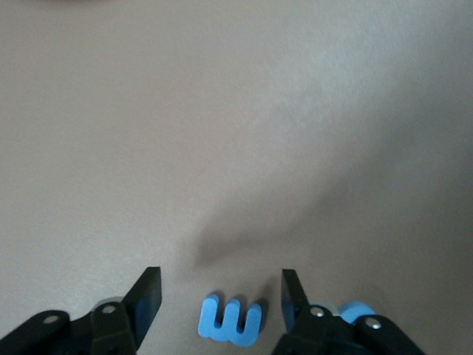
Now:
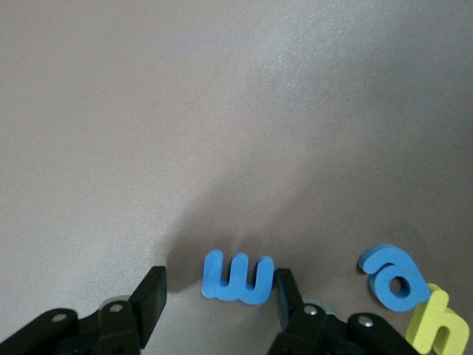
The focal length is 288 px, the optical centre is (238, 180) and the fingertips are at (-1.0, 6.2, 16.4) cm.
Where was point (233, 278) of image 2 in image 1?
[225, 321]
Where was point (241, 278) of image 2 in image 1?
[233, 322]
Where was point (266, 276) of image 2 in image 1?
[254, 321]
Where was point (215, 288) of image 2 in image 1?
[209, 328]
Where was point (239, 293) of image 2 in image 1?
[230, 335]
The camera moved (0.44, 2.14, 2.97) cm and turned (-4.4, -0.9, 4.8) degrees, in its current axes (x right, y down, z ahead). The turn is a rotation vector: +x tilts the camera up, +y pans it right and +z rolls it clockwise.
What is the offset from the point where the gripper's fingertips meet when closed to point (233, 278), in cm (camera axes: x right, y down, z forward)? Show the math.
In image 1: (225, 321)
Lens distortion: small, but the shift is too small to rely on once the turn is undone
Depth by eye ≈ 14.8 cm
Right of the camera = (x - centre x) × depth / focal length = (233 - 238) × 14.8 / 288 = -0.3 cm
Down from the camera = (y - centre y) × depth / focal length = (278 - 180) × 14.8 / 288 = 5.0 cm
From the fingertips = (right, down, depth) - fingertips = (-0.3, 5.0, 14.8) - (-1.0, 6.2, 16.4) = (0.7, -1.2, -1.6) cm
Between the fingers? maybe
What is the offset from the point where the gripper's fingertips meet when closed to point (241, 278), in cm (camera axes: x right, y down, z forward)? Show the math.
In image 1: (233, 322)
Lens distortion: small, but the shift is too small to rely on once the turn is undone
Depth by eye ≈ 14.8 cm
Right of the camera = (x - centre x) × depth / focal length = (241 - 238) × 14.8 / 288 = 0.2 cm
Down from the camera = (y - centre y) × depth / focal length = (278 - 180) × 14.8 / 288 = 5.0 cm
From the fingertips = (right, down, depth) - fingertips = (0.2, 5.0, 14.8) - (-1.0, 6.2, 16.4) = (1.2, -1.2, -1.6) cm
Between the fingers? maybe
